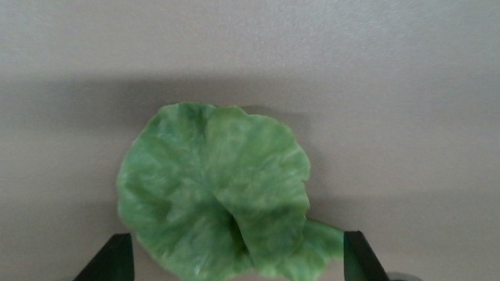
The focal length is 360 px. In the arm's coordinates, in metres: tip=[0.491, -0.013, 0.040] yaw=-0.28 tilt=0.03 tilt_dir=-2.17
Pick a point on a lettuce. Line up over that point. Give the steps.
Lettuce: at (215, 194)
Where the gripper would land: (243, 207)
Gap right in the picture: about -0.015 m
Gap up in the picture: about 0.006 m
Picture right, in the arm's axes = (cos(yaw), sin(yaw)) = (cos(-0.28), sin(-0.28)) = (0.961, -0.276)
Picture up, in the arm's axes = (-sin(yaw), cos(yaw)) = (0.276, 0.961)
Move = gap right * picture right + gap up * picture up = -0.015 * (0.961, -0.276) + 0.006 * (0.276, 0.961) = (-0.013, 0.010) m
Goal = tip + move = (0.491, -0.013) + (-0.013, 0.010) = (0.478, -0.003) m
Distance to move = sqrt((-0.013)^2 + 0.010^2) = 0.016 m
Lined up already (within 0.02 m)? 0.016 < 0.02, so yes
